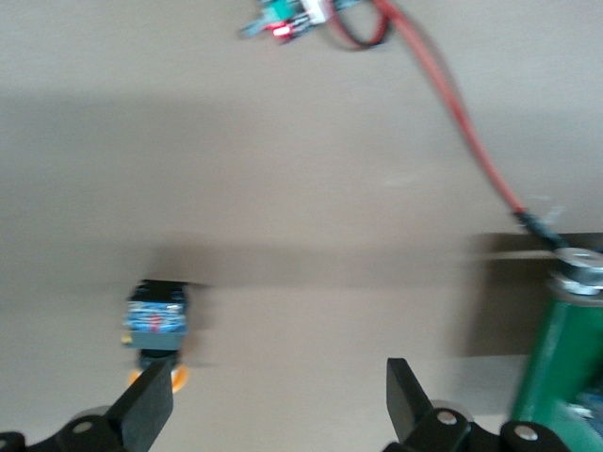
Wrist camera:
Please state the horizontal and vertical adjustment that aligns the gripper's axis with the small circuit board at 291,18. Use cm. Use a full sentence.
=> In the wrist camera view, aligning the jaws with the small circuit board at 291,18 takes a move of 0.3 cm to the right and 17.5 cm up.
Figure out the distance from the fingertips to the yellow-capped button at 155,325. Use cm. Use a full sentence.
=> The Euclidean distance from the gripper fingertips to the yellow-capped button at 155,325 is 12.0 cm.
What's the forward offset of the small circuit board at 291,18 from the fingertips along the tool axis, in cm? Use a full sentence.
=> Projected onto the approach axis, the distance from the fingertips to the small circuit board at 291,18 comes to 5.0 cm.
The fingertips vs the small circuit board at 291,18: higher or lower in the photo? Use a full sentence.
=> The fingertips are lower in the photo.
